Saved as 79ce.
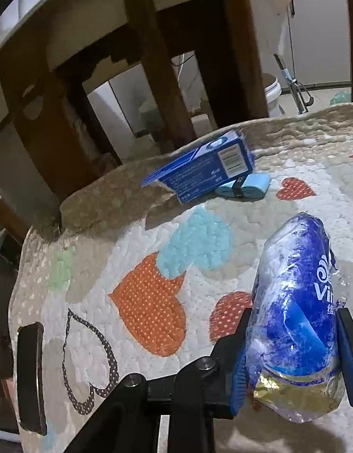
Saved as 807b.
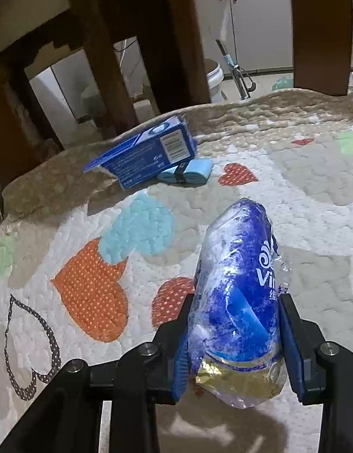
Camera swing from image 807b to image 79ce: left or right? left
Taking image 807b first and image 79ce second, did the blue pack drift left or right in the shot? right
